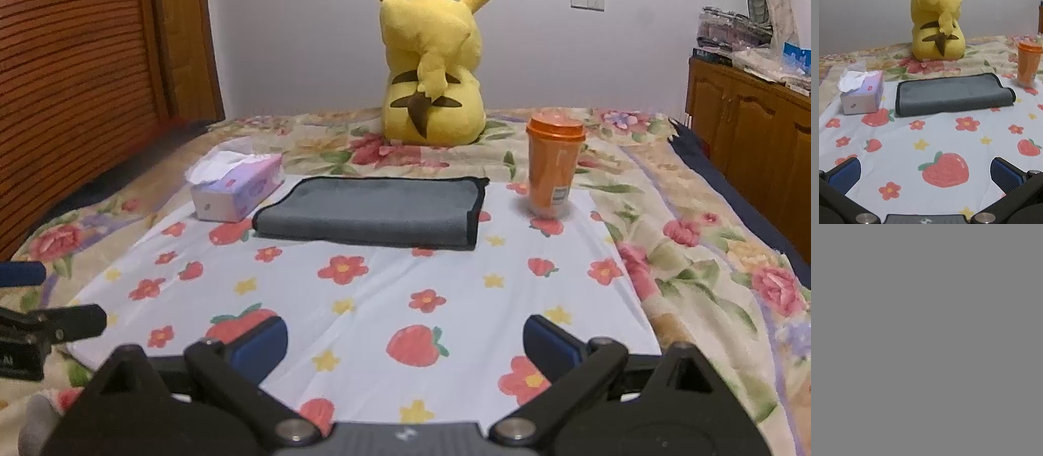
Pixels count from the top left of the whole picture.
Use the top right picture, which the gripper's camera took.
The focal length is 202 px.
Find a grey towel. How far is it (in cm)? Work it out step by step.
Pixel: (952, 93)
Opposite edges: (895, 100), (1011, 89)
Size in the image = sqrt((1011 - 895)**2 + (100 - 89)**2) = 117 px
Physical size ~ 29.8 cm
Depth = focal length * physical size / size in the image = 202 * 29.8 / 117 = 51.4 cm
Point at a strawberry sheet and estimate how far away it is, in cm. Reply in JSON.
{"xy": [952, 142], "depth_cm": 37.8}
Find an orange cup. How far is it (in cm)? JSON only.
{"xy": [1029, 63], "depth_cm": 52.2}
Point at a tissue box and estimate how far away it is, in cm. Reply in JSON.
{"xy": [861, 94], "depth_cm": 45.7}
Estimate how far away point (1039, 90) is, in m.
0.552
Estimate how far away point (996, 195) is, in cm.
26.9
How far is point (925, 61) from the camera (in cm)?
83.0
